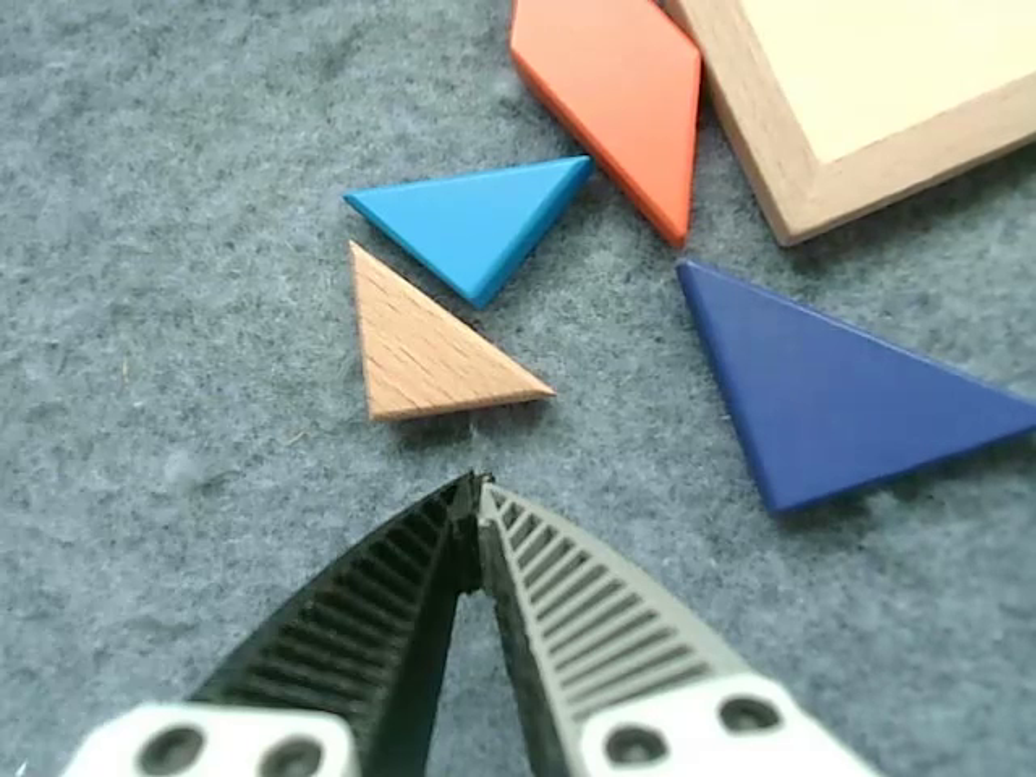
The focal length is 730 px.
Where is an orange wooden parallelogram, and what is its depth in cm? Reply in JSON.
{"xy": [614, 88], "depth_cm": 13.2}
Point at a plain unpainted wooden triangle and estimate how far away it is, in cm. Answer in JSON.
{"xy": [424, 348], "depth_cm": 13.3}
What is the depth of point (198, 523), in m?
0.147
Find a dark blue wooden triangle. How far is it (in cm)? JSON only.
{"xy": [826, 397], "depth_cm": 12.2}
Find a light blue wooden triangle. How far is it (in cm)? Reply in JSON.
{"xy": [479, 220], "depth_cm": 13.4}
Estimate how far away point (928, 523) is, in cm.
12.6
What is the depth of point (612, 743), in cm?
7.0
